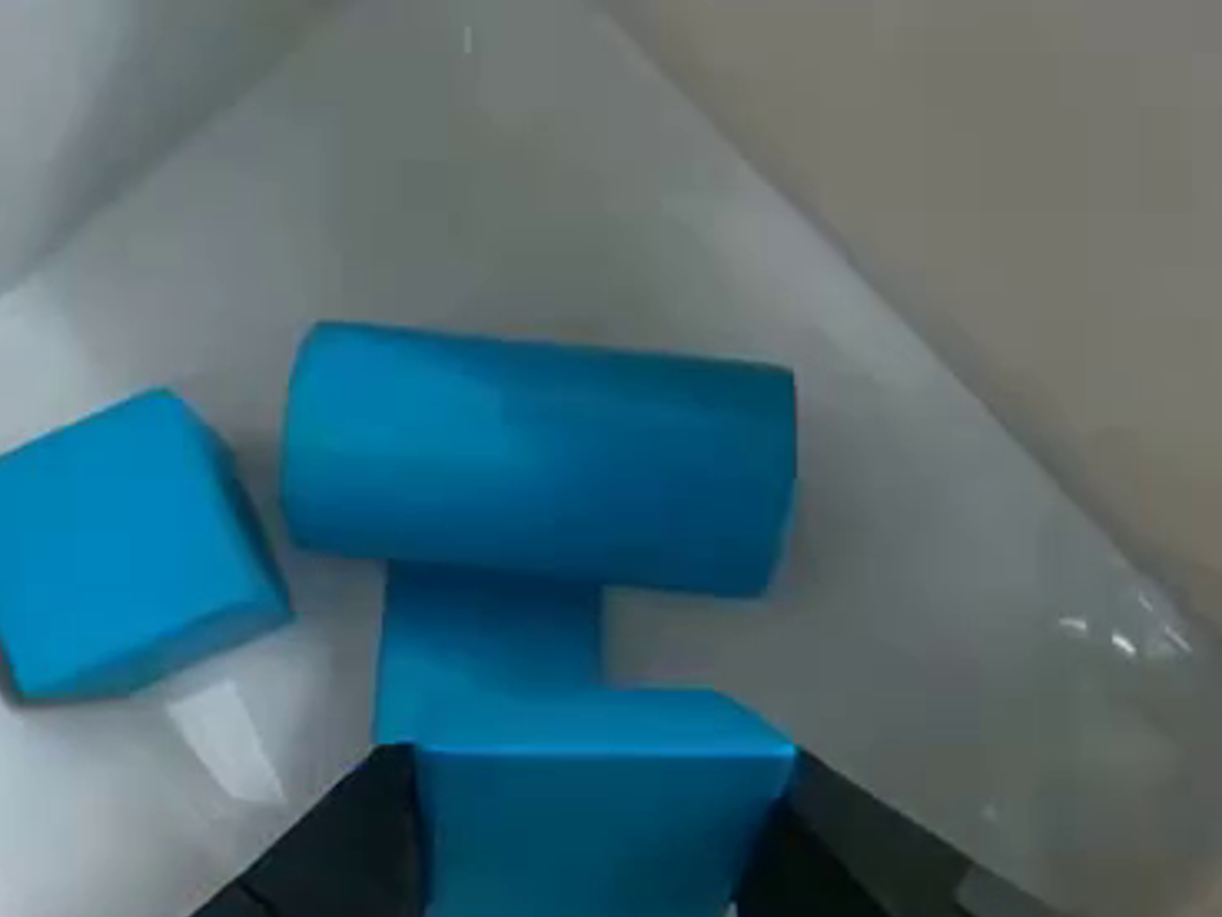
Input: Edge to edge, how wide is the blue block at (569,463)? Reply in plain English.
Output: A grasp on the blue block at (569,463) requires a jaw opening of about 2.8 centimetres.
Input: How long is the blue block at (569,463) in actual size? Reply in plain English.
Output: The longest measurement of the blue block at (569,463) is around 6.2 centimetres.
